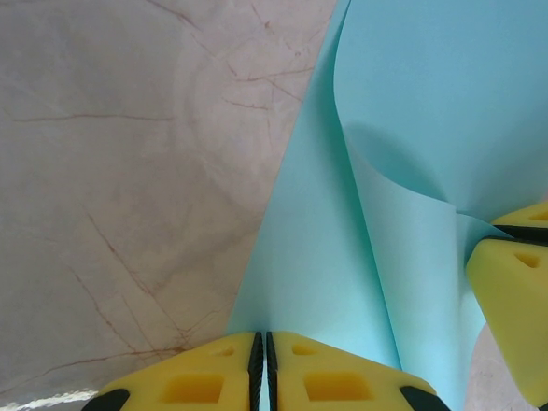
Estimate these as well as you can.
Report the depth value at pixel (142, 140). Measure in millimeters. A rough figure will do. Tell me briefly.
Depth: 63 millimeters.
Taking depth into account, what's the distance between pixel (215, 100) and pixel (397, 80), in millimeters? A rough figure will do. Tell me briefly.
Roughly 42 millimeters in a straight line.
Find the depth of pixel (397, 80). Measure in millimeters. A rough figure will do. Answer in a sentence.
It's roughly 83 millimeters from the lens.
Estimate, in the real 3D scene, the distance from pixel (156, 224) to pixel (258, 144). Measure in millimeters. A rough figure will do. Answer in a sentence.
I'd say 25 millimeters.
